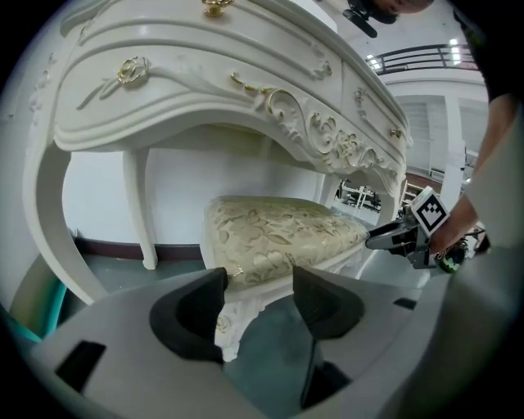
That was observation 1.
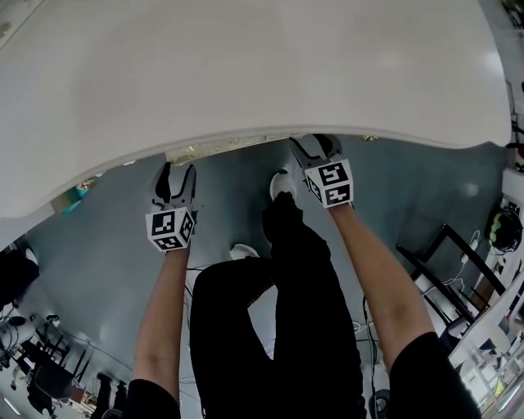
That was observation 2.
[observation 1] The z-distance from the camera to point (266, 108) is 101 mm.
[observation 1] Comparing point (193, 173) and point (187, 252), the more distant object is point (187, 252).
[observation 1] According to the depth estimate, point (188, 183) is 458 mm from the camera.
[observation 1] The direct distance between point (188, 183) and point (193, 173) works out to 44 mm.
